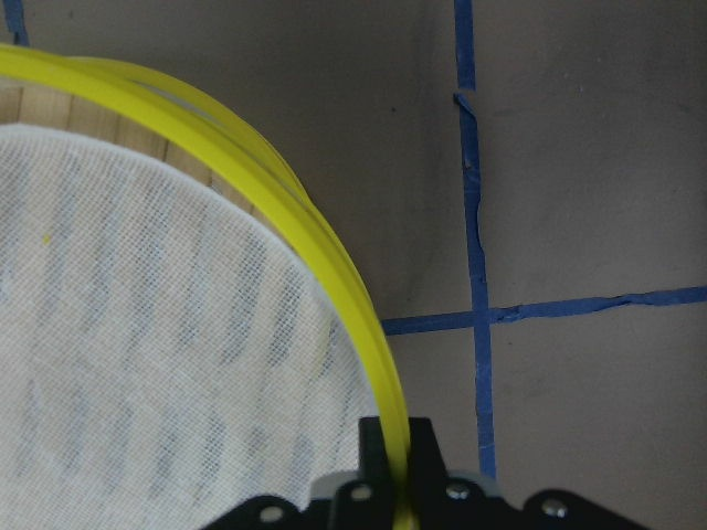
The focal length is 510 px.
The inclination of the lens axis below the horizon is 81°.
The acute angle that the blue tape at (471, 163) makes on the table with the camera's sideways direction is 84°.
